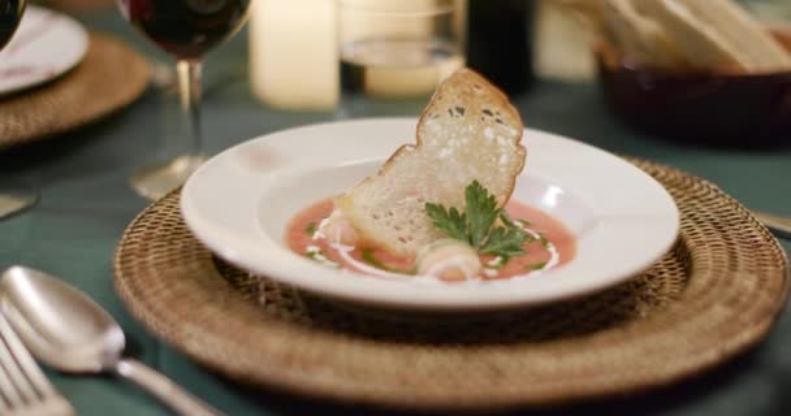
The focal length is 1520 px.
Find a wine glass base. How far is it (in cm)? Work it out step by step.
Location: (164, 176)
Edges: (133, 189), (204, 159)
Span in pixels = sqrt((204 - 133)^2 + (189 - 159)^2) = 77 px
Real span ≈ 5.1 cm
Distance from the camera = focal length * real span / span in pixels = 1520 * 5.1 / 77 = 100.7 cm
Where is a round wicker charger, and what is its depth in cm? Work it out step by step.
Location: (469, 354)
Edges: (151, 328), (781, 307)
Span in pixels = sqrt((781 - 151)^2 + (328 - 307)^2) = 630 px
Real span ≈ 29.7 cm
Distance from the camera = focal length * real span / span in pixels = 1520 * 29.7 / 630 = 71.7 cm
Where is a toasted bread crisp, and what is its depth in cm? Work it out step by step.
Location: (440, 165)
Edges: (362, 238), (508, 102)
Span in pixels = sqrt((508 - 362)^2 + (238 - 102)^2) = 200 px
Real span ≈ 10.6 cm
Distance from the camera = focal length * real span / span in pixels = 1520 * 10.6 / 200 = 80.6 cm
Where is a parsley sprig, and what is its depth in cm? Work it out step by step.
Location: (480, 224)
Edges: (427, 203), (523, 243)
Span in pixels = sqrt((523 - 427)^2 + (243 - 203)^2) = 104 px
Real span ≈ 5.4 cm
Distance from the camera = focal length * real span / span in pixels = 1520 * 5.4 / 104 = 78.9 cm
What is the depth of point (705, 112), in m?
1.034
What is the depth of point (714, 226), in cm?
84.2
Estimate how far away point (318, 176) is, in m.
0.870
